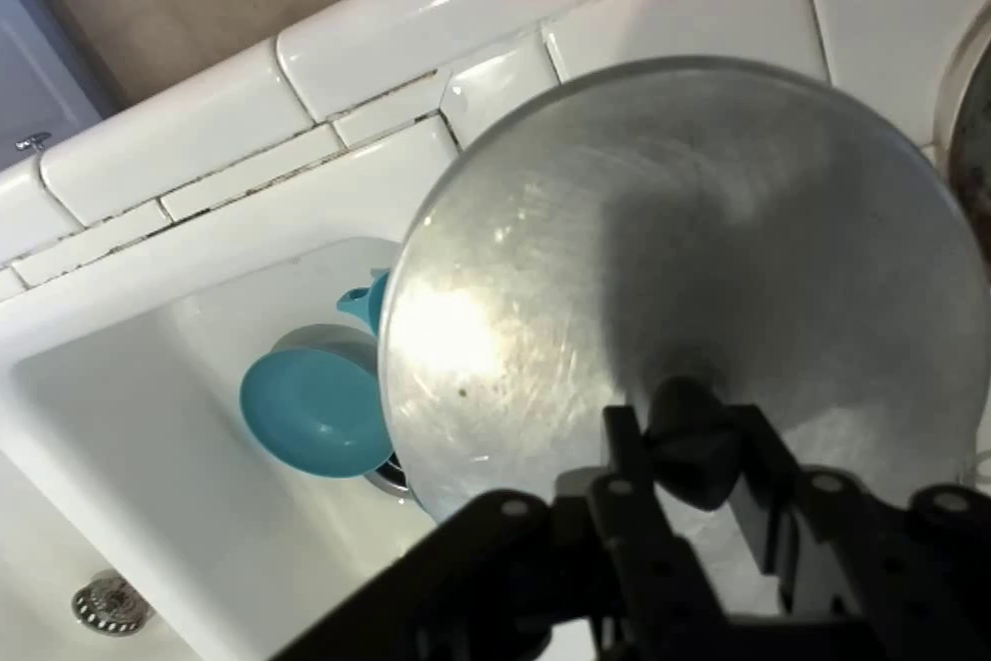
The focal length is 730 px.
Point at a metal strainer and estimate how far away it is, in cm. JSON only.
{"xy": [111, 605], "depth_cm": 83.3}
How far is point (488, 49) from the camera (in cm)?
33.0
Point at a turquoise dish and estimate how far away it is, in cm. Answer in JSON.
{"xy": [314, 412], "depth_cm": 66.5}
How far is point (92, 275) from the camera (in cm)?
40.6
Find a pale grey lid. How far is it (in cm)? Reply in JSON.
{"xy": [681, 269], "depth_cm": 16.7}
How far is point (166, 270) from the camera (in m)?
0.399
